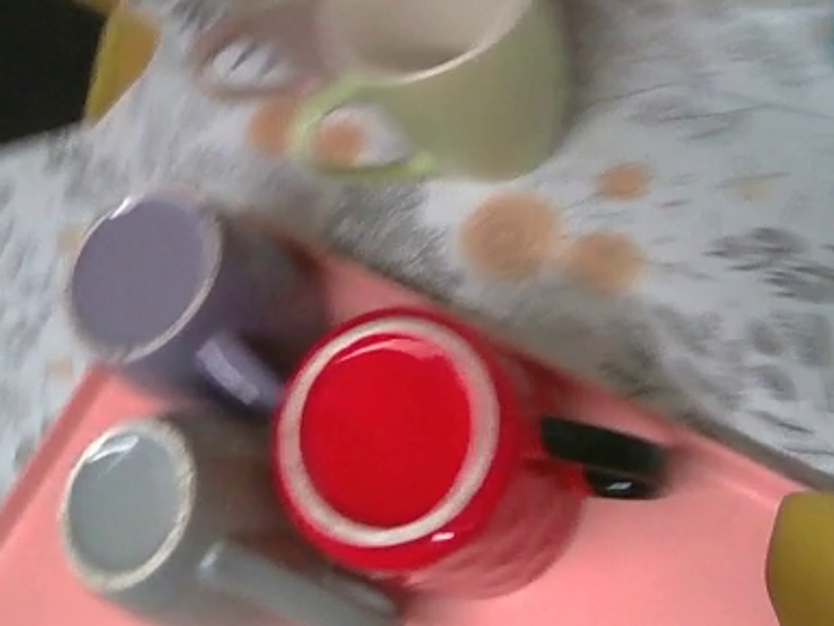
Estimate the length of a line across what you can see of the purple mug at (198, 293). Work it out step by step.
Actual span ≈ 7.1 cm
Edges: (150, 385), (237, 219)
Span in the image = √((237 − 150)² + (385 − 219)²) = 187 px
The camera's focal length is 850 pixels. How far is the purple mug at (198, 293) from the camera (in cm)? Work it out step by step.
Distance = focal length × actual span ÷ span in the image = 850 × 7.1 ÷ 187 = 32.3 cm
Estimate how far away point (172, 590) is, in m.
0.254
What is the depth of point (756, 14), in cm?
36.5
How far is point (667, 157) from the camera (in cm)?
35.4
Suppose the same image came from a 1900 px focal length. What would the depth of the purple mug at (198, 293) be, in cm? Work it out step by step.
Distance = focal length × actual span ÷ span in the image = 1900 × 7.1 ÷ 187 = 72.1 cm
